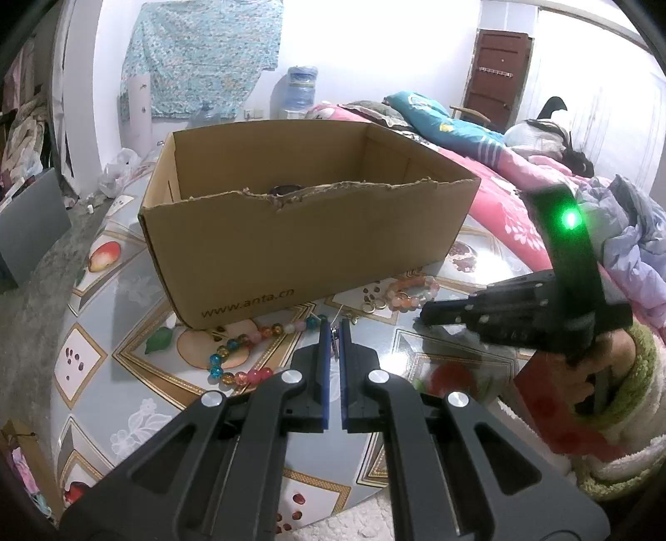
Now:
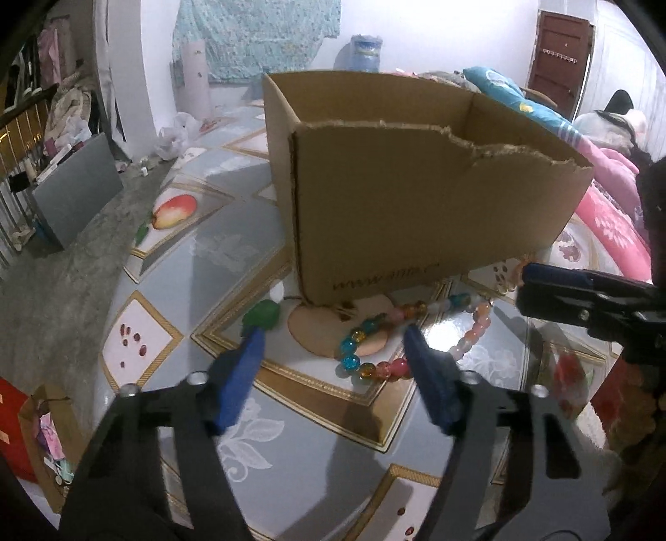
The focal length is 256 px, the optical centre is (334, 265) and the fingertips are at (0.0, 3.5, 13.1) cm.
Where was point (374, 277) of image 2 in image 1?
[232, 305]
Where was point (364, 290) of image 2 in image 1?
[229, 316]
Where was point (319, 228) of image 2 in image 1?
[173, 274]
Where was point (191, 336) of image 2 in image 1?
[112, 355]
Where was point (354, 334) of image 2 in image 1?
[219, 351]
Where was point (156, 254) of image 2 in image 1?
[90, 293]
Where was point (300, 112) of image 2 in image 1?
[188, 170]
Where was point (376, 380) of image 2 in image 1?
[237, 386]
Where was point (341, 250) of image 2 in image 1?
[195, 288]
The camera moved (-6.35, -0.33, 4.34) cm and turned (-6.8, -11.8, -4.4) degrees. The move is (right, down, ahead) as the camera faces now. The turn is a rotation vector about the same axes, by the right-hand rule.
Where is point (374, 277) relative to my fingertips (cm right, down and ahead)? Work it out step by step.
Match in image 1: (232, 305)
Lens distortion: too large to triangulate
Depth ≈ 15.4 cm
Right of the camera = (x − centre x) × depth / focal length = (374 − 334) × 15.4 / 256 = 2.4 cm
Down from the camera = (y − centre y) × depth / focal length = (277 − 265) × 15.4 / 256 = 0.7 cm
From the fingertips = (right, down, depth) − fingertips = (2.4, 0.7, 15.4) − (0.0, 3.5, 13.1) = (2.4, -2.8, 2.3) cm
Between the fingers? no
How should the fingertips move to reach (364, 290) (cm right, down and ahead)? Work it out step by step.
Match in image 1: (229, 316)
Lens distortion: too large to triangulate
Depth ≈ 16.3 cm
Right of the camera = (x − centre x) × depth / focal length = (364 − 334) × 16.3 / 256 = 1.9 cm
Down from the camera = (y − centre y) × depth / focal length = (290 − 265) × 16.3 / 256 = 1.6 cm
From the fingertips = (right, down, depth) − fingertips = (1.9, 1.6, 16.3) − (0.0, 3.5, 13.1) = (1.9, -1.9, 3.2) cm
Between the fingers? no
